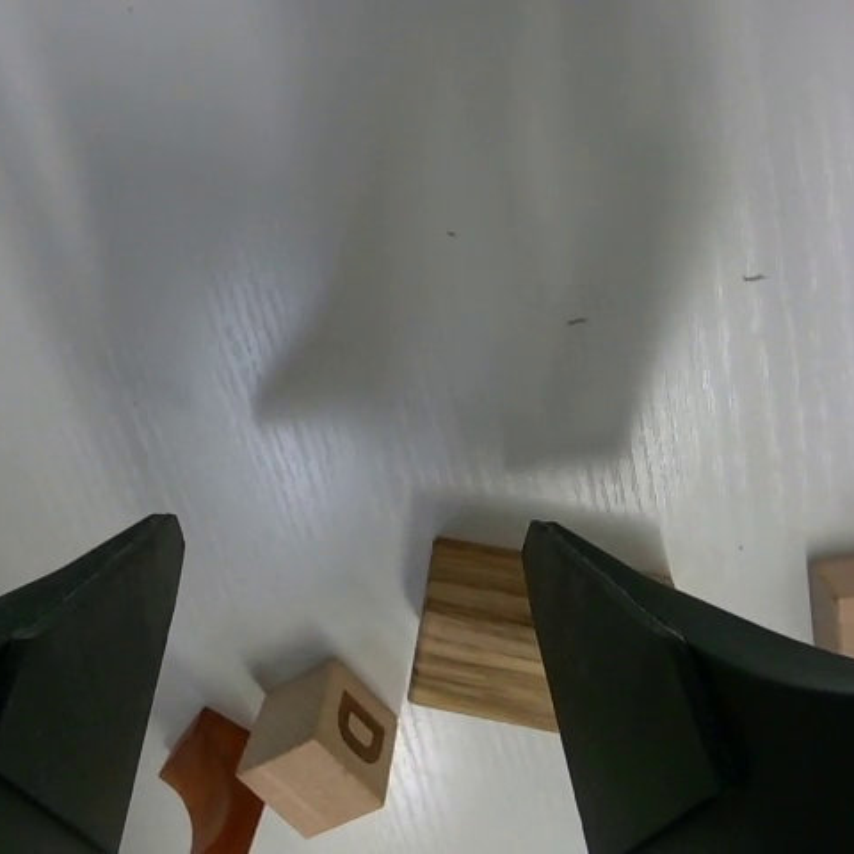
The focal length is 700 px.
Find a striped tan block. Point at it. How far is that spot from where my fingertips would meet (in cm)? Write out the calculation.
Where the fingertips would meet: pixel (346, 537), depth: about 14.9 cm
Striped tan block: pixel (490, 632), depth: about 15.3 cm
Ahead = object depth - fingertip depth = 15.3 - 14.9 = 0.4 cm
Right of the fingertips: about 3.1 cm
Down from the fingertips: about 2.2 cm
Straight-line distance = sqrt(ahead^2 + right^2 + down^2) = sqrt(0.4^2 + 3.1^2 + 2.2^2) = 3.8 cm
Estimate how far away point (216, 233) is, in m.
0.154
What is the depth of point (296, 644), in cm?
20.2
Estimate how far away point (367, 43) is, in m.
0.133
